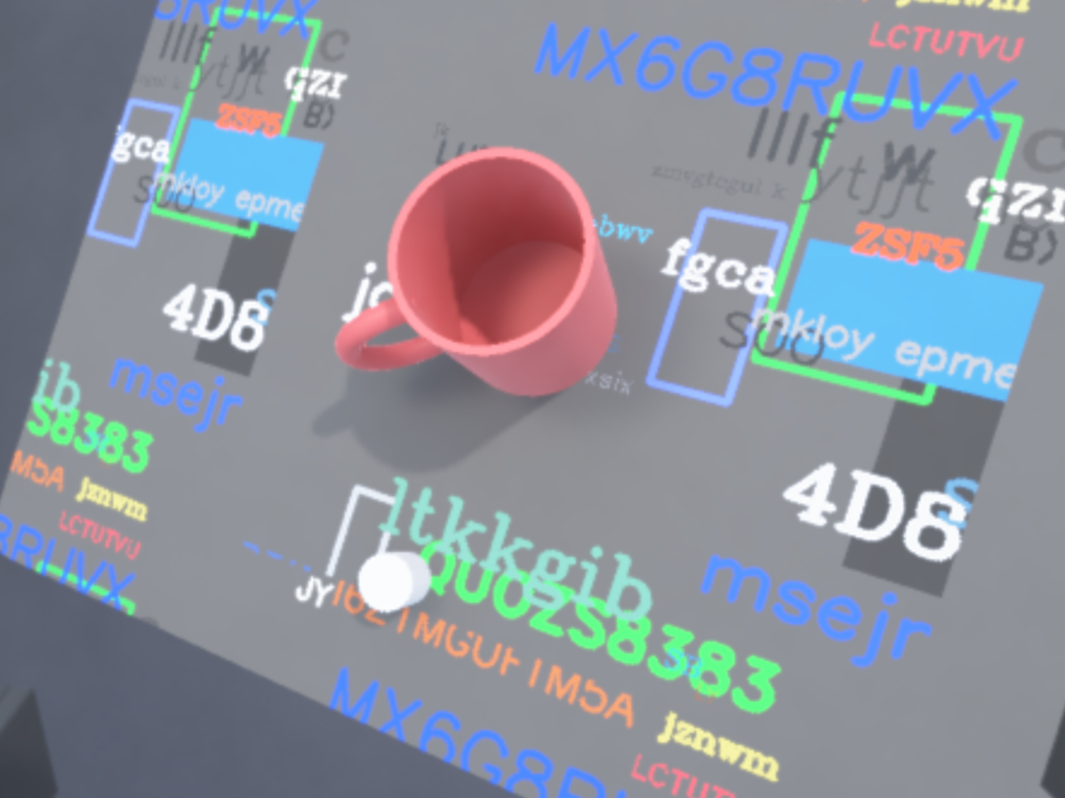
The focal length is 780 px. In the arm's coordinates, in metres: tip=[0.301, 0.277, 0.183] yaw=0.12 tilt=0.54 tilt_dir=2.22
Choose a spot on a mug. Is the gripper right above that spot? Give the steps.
Mug: pixel (495, 278)
Where the gripper would land: (648, 580)
Offset right in the image ≈ -0.057 m
Offset up in the image ≈ 0.128 m
Image right, in the arm's axes = (cos(yaw), sin(yaw)) = (cos(0.12), sin(0.12)) = (0.993, 0.120)
Image up, in the arm's axes = (-sin(yaw), cos(yaw)) = (-0.120, 0.993)
Move = offset right × image right + offset up × image up = -0.057 × (0.993, 0.120) + 0.128 × (-0.120, 0.993) = (-0.072, 0.120) m
Goal = tip + move = (0.301, 0.277) + (-0.072, 0.120) = (0.229, 0.397) m
Distance to move = √((-0.072)² + 0.120²) = 0.140 m
Lined up (within 0.02 m)? 0.140 ≥ 0.02, so no
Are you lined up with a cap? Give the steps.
Cap: pixel (393, 579)
Where the gripper would land: (648, 580)
Offset right in the image ≈ -0.097 m
Offset up in the image ≈ 0.002 m
Image right, in the arm's axes = (cos(yaw), sin(yaw)) = (cos(0.12), sin(0.12)) = (0.993, 0.120)
Image up, in the arm's axes = (-sin(yaw), cos(yaw)) = (-0.120, 0.993)
Move = offset right × image right + offset up × image up = -0.097 × (0.993, 0.120) + 0.002 × (-0.120, 0.993) = (-0.097, -0.010) m
Goal = tip + move = (0.301, 0.277) + (-0.097, -0.010) = (0.204, 0.267) m
Distance to move = √((-0.097)² + (-0.010)²) = 0.098 m
Lined up (within 0.02 m)? 0.098 ≥ 0.02, so no
